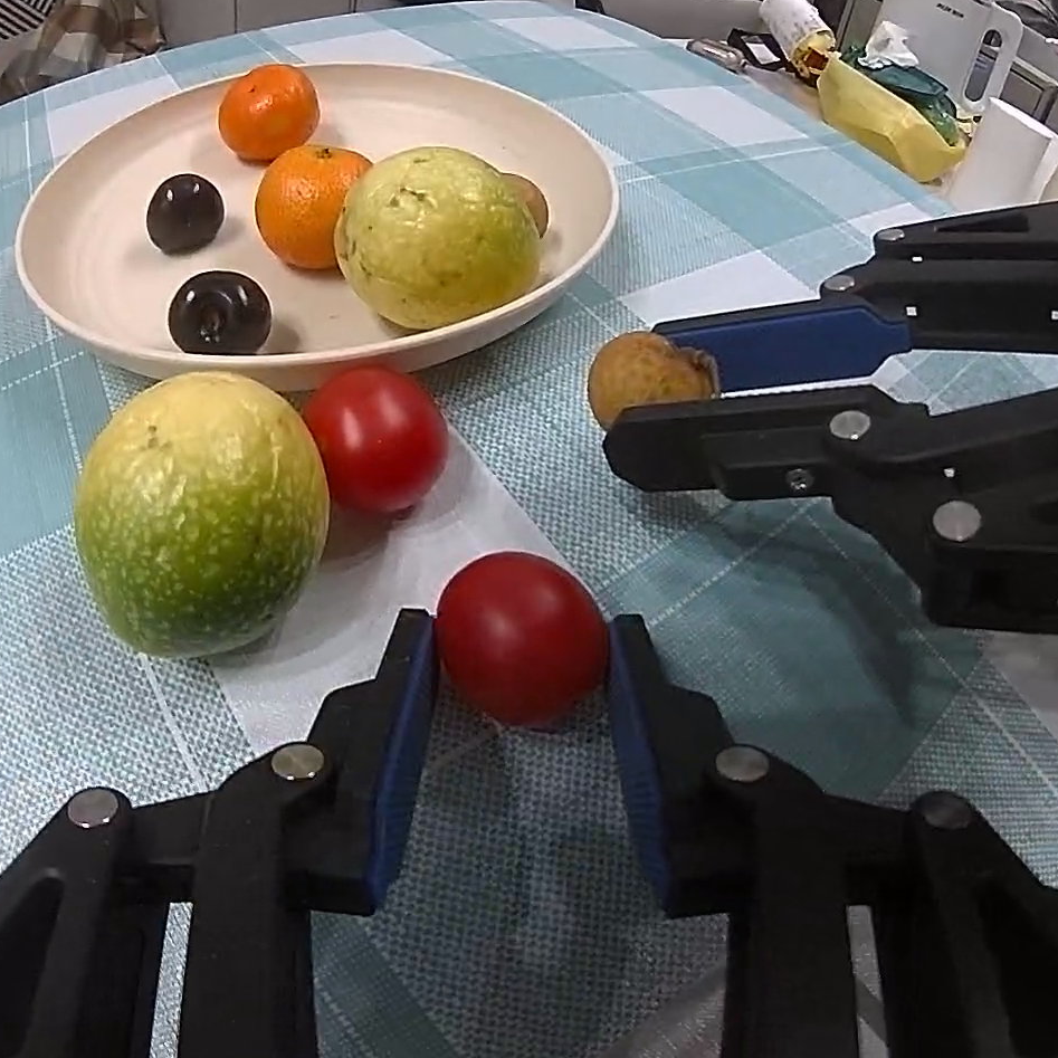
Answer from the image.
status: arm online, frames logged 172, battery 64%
- Measure the width of the red tomato at 523,653 from the image.
- 3.1 cm
- Which is nearest the camera out of the red tomato at 523,653 and the cream plate at 93,278?
- The red tomato
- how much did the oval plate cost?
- i can't tell the plate's price from a photo.
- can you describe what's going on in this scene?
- two black grippers with blue pads are working at a table covered with a checked cloth, each at a small round item. a plate with several fruits on it sits nearby, and more produce lies on the cloth. some clutter is visible in the background.
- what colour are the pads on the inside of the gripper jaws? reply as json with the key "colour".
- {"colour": "blue"}
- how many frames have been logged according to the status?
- 172 frames
